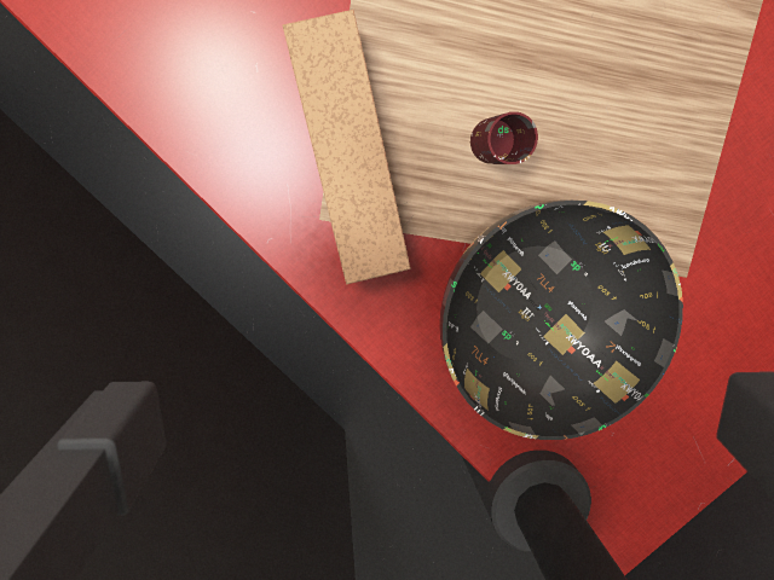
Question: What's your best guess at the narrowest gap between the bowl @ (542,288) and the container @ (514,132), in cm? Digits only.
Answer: 3

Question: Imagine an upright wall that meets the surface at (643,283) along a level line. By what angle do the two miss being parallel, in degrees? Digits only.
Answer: 30

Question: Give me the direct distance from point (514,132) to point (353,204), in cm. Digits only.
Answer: 15

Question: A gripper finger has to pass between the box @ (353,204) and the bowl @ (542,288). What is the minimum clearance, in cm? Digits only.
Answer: 3

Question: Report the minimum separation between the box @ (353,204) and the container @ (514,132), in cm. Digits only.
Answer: 7

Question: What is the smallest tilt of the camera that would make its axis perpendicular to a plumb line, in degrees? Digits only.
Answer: 76

